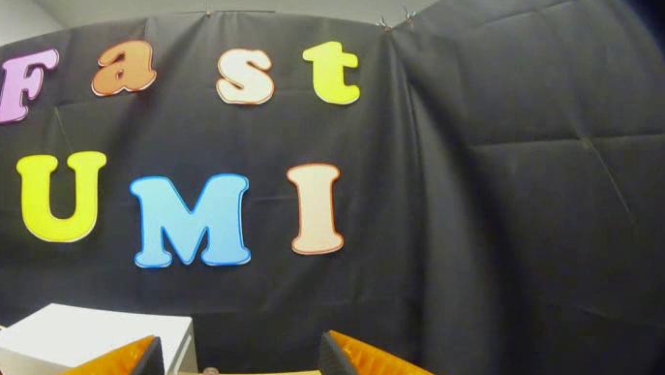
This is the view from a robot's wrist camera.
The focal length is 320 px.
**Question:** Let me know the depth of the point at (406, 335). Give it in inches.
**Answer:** 37.2

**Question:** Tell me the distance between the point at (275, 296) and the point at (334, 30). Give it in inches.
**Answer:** 44.4

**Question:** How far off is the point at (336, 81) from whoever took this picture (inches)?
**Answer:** 41.7

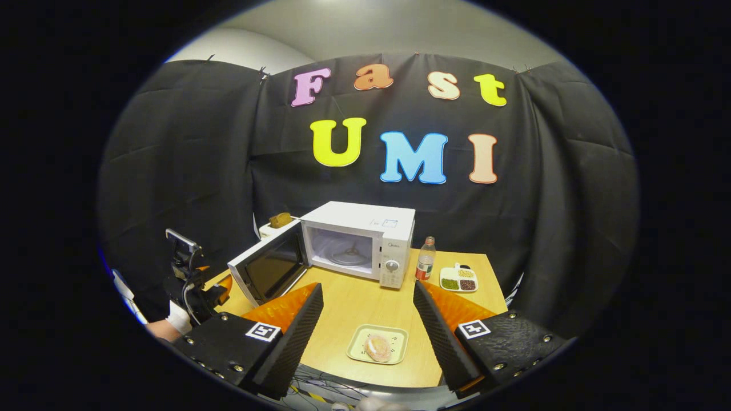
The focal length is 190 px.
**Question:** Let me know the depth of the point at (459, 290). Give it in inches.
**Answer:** 21.1

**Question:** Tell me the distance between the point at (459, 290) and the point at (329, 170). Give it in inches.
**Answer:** 36.8

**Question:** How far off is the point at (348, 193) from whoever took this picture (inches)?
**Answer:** 40.6

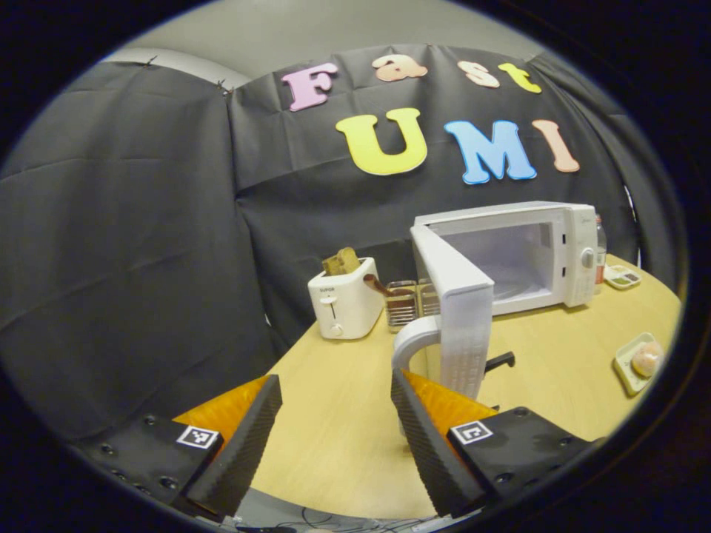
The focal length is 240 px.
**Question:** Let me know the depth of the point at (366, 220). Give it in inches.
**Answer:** 34.7

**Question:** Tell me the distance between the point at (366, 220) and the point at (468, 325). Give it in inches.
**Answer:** 31.3

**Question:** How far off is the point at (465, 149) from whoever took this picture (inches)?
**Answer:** 30.9

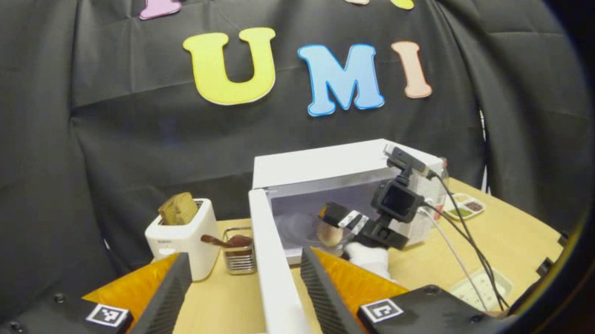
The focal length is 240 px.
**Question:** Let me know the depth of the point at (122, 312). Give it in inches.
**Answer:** 2.2

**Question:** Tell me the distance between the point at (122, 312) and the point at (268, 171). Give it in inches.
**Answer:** 20.2

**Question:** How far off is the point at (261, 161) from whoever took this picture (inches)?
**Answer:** 27.0

